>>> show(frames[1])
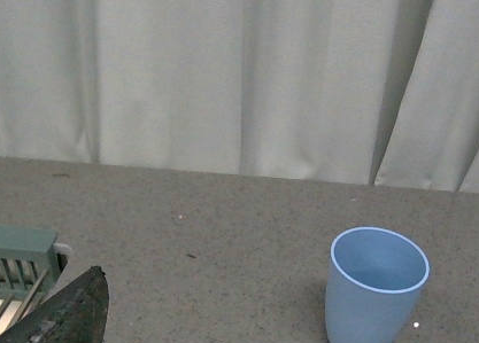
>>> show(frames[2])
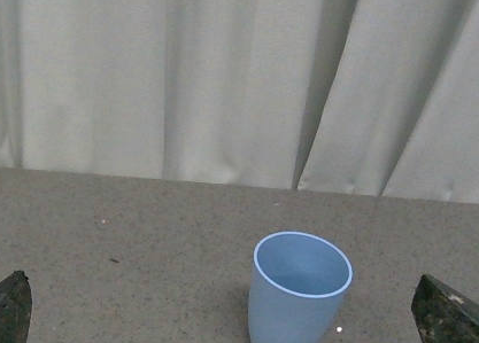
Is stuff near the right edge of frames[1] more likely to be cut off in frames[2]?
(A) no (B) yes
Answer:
A
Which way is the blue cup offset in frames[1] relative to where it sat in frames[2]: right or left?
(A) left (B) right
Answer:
B
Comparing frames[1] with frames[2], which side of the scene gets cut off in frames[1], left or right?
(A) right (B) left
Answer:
A
